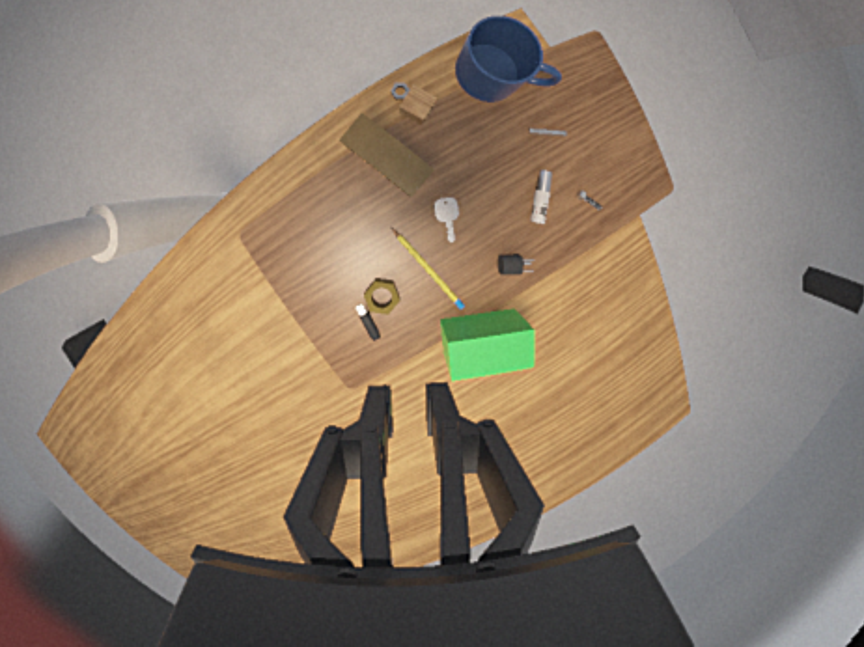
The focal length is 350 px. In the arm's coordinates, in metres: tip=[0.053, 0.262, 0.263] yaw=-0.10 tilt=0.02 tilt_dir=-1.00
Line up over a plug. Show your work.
Plug: pixel (368, 323)
Where the gripper would land: (401, 275)
Error right in the picture ≈ -0.044 m
Error up in the picture ≈ -0.057 m
Picture right, in the arm's axes = (cos(yaw), sin(yaw)) = (cos(-0.10), sin(-0.10)) = (0.995, -0.100)
Picture up, in the arm's axes = (-sin(yaw), cos(yaw)) = (0.100, 0.995)
Move = error right · picture right + error up · picture up = -0.044 · (0.995, -0.100) + (-0.057) · (0.100, 0.995) = (-0.049, -0.052) m
Target = tip + move = (0.053, 0.262) + (-0.049, -0.052) = (0.004, 0.210) m
Distance to move = √((-0.049)² + (-0.052)²) = 0.071 m
Lined up before the move (within 0.02 m)? 0.071 ≥ 0.02, so no
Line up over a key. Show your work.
Key: pixel (446, 213)
Where the gripper would land: (401, 275)
Error right in the picture ≈ 0.057 m
Error up in the picture ≈ 0.074 m
Picture right, in the arm's axes = (cos(yaw), sin(yaw)) = (cos(-0.10), sin(-0.10)) = (0.995, -0.100)
Picture up, in the arm's axes = (-sin(yaw), cos(yaw)) = (0.100, 0.995)
Move = error right · picture right + error up · picture up = 0.057 · (0.995, -0.100) + 0.074 · (0.100, 0.995) = (0.064, 0.068) m
Target = tip + move = (0.053, 0.262) + (0.064, 0.068) = (0.117, 0.330) m
Distance to move = √(0.064² + 0.068²) = 0.093 m
Lined up before the move (within 0.02 m)? 0.093 ≥ 0.02, so no
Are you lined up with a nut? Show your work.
Nut: pixel (377, 304)
Where the gripper would land: (401, 275)
Error right in the picture ≈ -0.030 m
Error up in the picture ≈ -0.033 m
Picture right, in the arm's axes = (cos(yaw), sin(yaw)) = (cos(-0.10), sin(-0.10)) = (0.995, -0.100)
Picture up, in the arm's axes = (-sin(yaw), cos(yaw)) = (0.100, 0.995)
Move = error right · picture right + error up · picture up = -0.030 · (0.995, -0.100) + (-0.033) · (0.100, 0.995) = (-0.033, -0.030) m
Target = tip + move = (0.053, 0.262) + (-0.033, -0.030) = (0.020, 0.232) m
Distance to move = √((-0.033)² + (-0.030)²) = 0.045 m
Lined up (within 0.02 m)? 0.045 ≥ 0.02, so no
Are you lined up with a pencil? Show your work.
Pencil: pixel (428, 269)
Where the gripper would land: (401, 275)
Error right in the picture ≈ 0.032 m
Error up in the picture ≈ 0.007 m
Picture right, in the arm's axes = (cos(yaw), sin(yaw)) = (cos(-0.10), sin(-0.10)) = (0.995, -0.100)
Picture up, in the arm's axes = (-sin(yaw), cos(yaw)) = (0.100, 0.995)
Move = error right · picture right + error up · picture up = 0.032 · (0.995, -0.100) + 0.007 · (0.100, 0.995) = (0.033, 0.004) m
Target = tip + move = (0.053, 0.262) + (0.033, 0.004) = (0.086, 0.266) m
Distance to move = √(0.033² + 0.004²) = 0.033 m
Lined up (within 0.02 m)? 0.033 ≥ 0.02, so no
